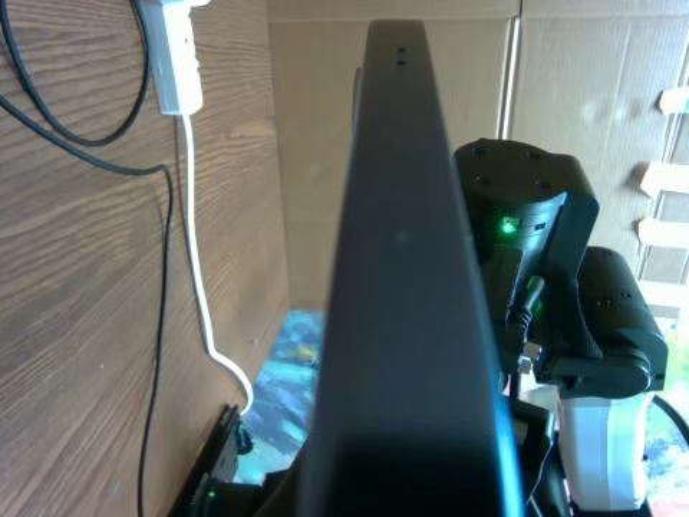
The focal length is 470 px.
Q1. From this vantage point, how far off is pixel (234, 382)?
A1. Roughly 72.6 cm.

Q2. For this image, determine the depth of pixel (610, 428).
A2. 31.7 cm from the camera.

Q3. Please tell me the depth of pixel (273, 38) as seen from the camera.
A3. The camera is 86.2 cm from pixel (273, 38).

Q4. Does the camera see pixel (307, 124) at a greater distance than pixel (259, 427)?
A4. No.

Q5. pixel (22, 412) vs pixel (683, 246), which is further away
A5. Pixel (683, 246) is more distant.

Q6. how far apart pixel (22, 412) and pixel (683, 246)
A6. Around 110.2 cm.

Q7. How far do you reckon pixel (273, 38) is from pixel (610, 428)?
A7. Straight line: 82.0 cm.

